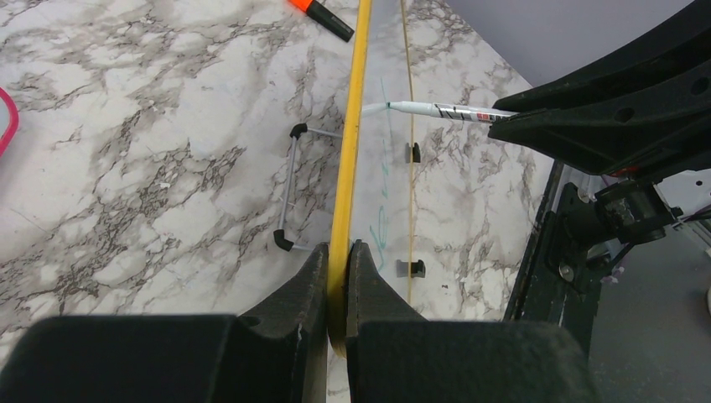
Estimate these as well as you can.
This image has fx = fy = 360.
Prompt: If you stretched a string from the spot at pixel (455, 143) straight to the spot at pixel (462, 270), how long would it be? Reply in plain English.
Response: About 20.1 cm.

Prompt: What's the range from the camera to the spot at pixel (377, 281)? Reply in plain English.
Response: It's 10.0 cm away.

Prompt: From this vantage point, how far off is the spot at pixel (455, 143)? Reply in plain English.
Response: 55.7 cm from the camera.

Prompt: Between the spot at pixel (468, 368) and the spot at pixel (9, 221), which is at greater depth? Reply in plain English.
Response: The spot at pixel (9, 221) is farther.

Prompt: Need to know if the spot at pixel (103, 87) is further from the camera than the spot at pixel (462, 270).
Response: no

Prompt: distance from the spot at pixel (103, 87) to the spot at pixel (45, 290)? Reply in plain English.
Response: Roughly 19.7 cm.

Prompt: i need the depth for the spot at pixel (45, 290)
Reply in plain English.
Response: About 27.4 cm.

